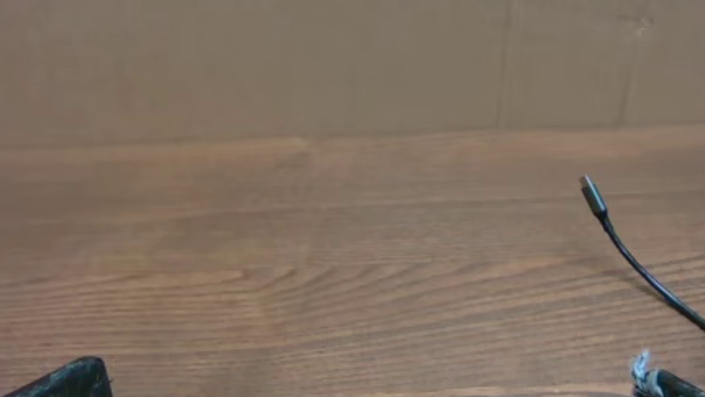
1. i need the depth for pixel (291, 323)
Answer in cm.
It's roughly 35.7 centimeters from the lens.
2. Estimate how far pixel (671, 130) lies from pixel (632, 117) in the physical scene. Answer in cm.
Close to 4.6 centimeters.
3. Checking: how far is pixel (256, 355) from pixel (291, 323), in cm?
Best guess: 3.3 centimeters.
4. How far does pixel (671, 130) lie from the point of view of this shot, in cm?
Around 58.8 centimeters.
5. Is the separation between pixel (364, 123) and the camera under 29 centimeters? True or false?
false
6. Can you estimate how far pixel (627, 356) is from pixel (391, 340), in cm?
The distance is about 14.4 centimeters.
7. Guess how far pixel (391, 340) is from the lens. Answer in cm.
33.7 centimeters, roughly.
